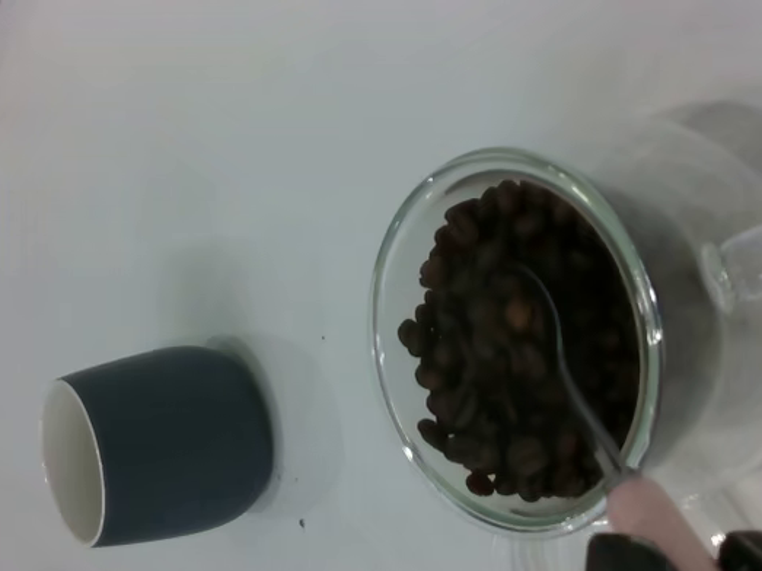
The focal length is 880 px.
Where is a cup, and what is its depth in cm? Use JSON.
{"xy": [156, 437], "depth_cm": 39.1}
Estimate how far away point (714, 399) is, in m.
0.245
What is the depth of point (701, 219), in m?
0.239
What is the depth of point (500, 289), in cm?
20.8
